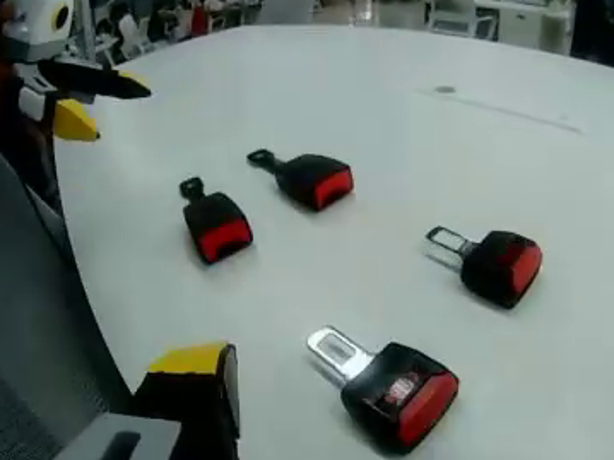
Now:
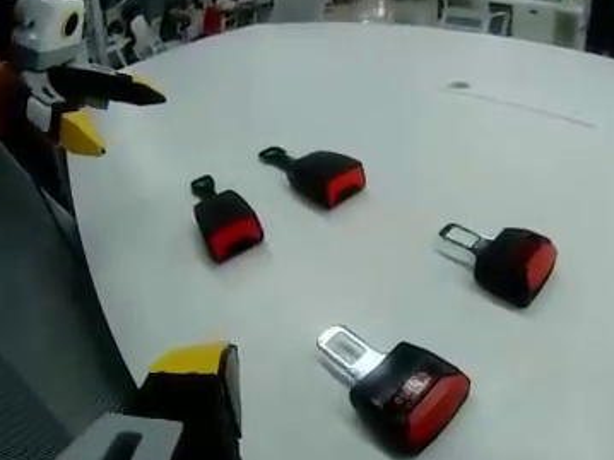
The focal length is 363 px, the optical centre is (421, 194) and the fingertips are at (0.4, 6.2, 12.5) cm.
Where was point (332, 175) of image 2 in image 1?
[320, 178]
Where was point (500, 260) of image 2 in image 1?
[486, 263]
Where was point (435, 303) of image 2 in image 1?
[422, 305]
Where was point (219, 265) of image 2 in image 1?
[209, 267]
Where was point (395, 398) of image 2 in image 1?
[386, 397]
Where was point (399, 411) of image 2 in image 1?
[389, 410]
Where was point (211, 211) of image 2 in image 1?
[200, 213]
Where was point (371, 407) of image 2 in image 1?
[363, 407]
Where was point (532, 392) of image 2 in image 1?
[520, 391]
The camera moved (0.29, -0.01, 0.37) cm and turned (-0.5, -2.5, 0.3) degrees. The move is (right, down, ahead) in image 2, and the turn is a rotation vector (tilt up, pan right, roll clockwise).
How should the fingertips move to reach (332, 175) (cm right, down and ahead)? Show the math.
In image 1: (320, 178)
Lens distortion: small
Corrected for the turn = (320, 178) rotated by (0.5, 2.5, -0.3) degrees = (337, 176)
Disparity in x = 337 - 332 = 5 px, too small to triangulate
Depth by eye ≈ 33.1 cm
Right of the camera ≈ -8.3 cm
Down from the camera ≈ -1.8 cm
From the fingertips = (right, down, depth) - fingertips = (-8.3, -1.8, 33.1) - (0.4, 6.2, 12.5) = (-8.7, -8.0, 20.6) cm
If I closed now, would that point be between the fingertips? no
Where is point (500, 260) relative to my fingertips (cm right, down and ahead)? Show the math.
In image 1: (486, 263)
Lens distortion: small
Corrected for the turn = (486, 263) rotated by (0.5, 2.5, -0.3) degrees = (503, 260)
Disparity in x = 503 - 500 = 3 px, too small to triangulate
Depth by eye ≈ 24.4 cm
Right of the camera ≈ 5.4 cm
Down from the camera ≈ 4.6 cm
From the fingertips = (right, down, depth) - fingertips = (5.4, 4.6, 24.4) - (0.4, 6.2, 12.5) = (5.0, -1.6, 11.9) cm
If I closed now, would that point be between the fingertips? no
